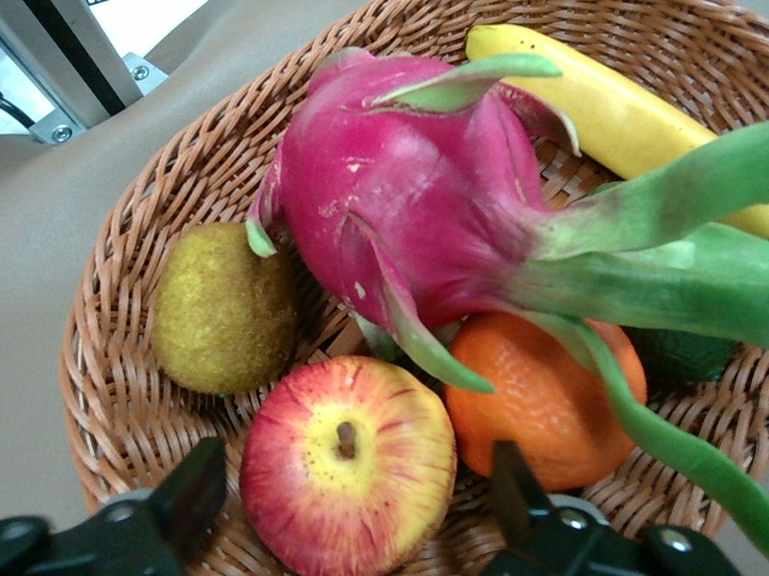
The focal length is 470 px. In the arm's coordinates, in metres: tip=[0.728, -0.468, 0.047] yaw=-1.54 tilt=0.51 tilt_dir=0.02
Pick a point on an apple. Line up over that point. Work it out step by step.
Apple: at (347, 461)
Going straight down, the gripper lands at: (359, 469)
Offset right in the image ≈ -0.002 m
Offset up in the image ≈ 0.001 m
Image right, in the arm's axes = (cos(yaw), sin(yaw)) = (cos(-1.54), sin(-1.54)) = (0.031, -1.000)
Image up, in the arm's axes = (-sin(yaw), cos(yaw)) = (1.000, 0.031)
Move = offset right * image right + offset up * image up = -0.002 * (0.031, -1.000) + 0.001 * (1.000, 0.031) = (0.001, 0.002) m
Goal = tip + move = (0.728, -0.468) + (0.001, 0.002) = (0.729, -0.466) m
Distance to move = sqrt(0.001^2 + 0.002^2) = 0.002 m
Lined up before the move (within 0.02 m)? 0.002 < 0.02, so yes
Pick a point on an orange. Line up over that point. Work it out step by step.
Orange: at (541, 396)
Going straight down, the gripper lands at: (359, 469)
Offset right in the image ≈ 0.059 m
Offset up in the image ≈ 0.018 m
Image right, in the arm's axes = (cos(yaw), sin(yaw)) = (cos(-1.54), sin(-1.54)) = (0.031, -1.000)
Image up, in the arm's axes = (-sin(yaw), cos(yaw)) = (1.000, 0.031)
Move = offset right * image right + offset up * image up = 0.059 * (0.031, -1.000) + 0.018 * (1.000, 0.031) = (0.020, -0.058) m
Goal = tip + move = (0.728, -0.468) + (0.020, -0.058) = (0.748, -0.526) m
Distance to move = sqrt(0.020^2 + (-0.058)^2) = 0.061 m
Lined up before the move (within 0.02 m)? 0.061 >= 0.02, so no
